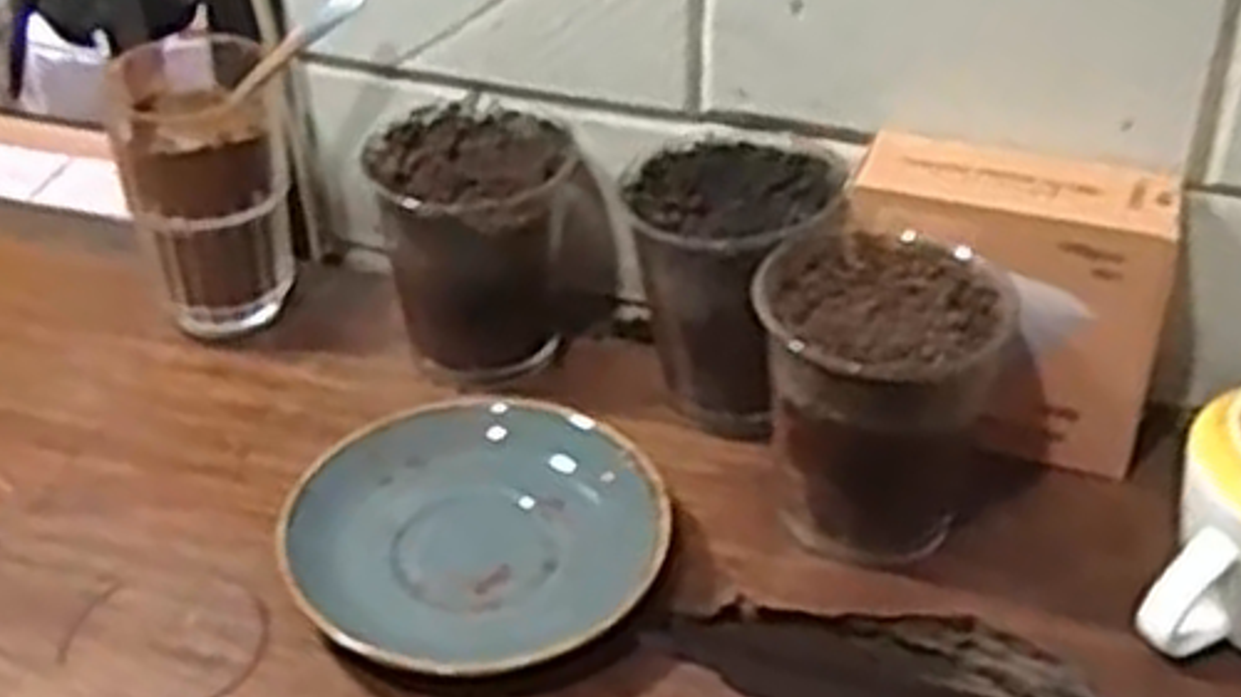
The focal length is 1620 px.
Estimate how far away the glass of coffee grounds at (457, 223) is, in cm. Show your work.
Edges: (470, 99), (470, 382)
Physical size ≈ 12.4 cm
Size in the image = 382 − 99 = 283 px
Depth = focal length × physical size ÷ size in the image = 1620 × 12.4 ÷ 283 = 71.0 cm
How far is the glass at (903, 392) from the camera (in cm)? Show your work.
Edges: (881, 229), (883, 568)
Physical size ≈ 12.7 cm
Size in the image = √((883 − 881)² + (568 − 229)²) = 339 px
Depth = focal length × physical size ÷ size in the image = 1620 × 12.7 ÷ 339 = 60.7 cm
